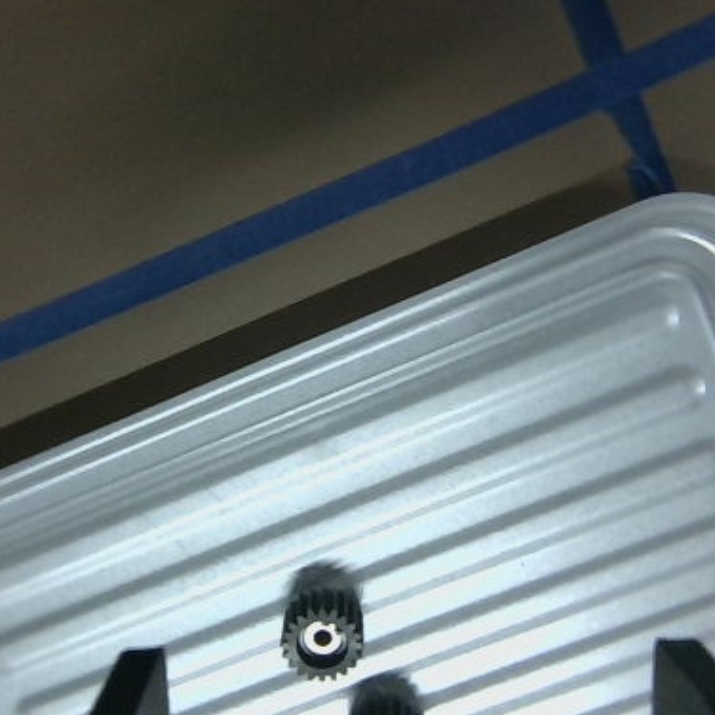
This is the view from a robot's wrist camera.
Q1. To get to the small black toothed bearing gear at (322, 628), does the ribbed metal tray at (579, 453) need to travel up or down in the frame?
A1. Down.

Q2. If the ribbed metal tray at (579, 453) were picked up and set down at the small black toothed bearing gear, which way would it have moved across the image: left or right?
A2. Left.

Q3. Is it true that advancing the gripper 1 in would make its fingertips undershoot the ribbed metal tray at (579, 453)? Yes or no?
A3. Yes.

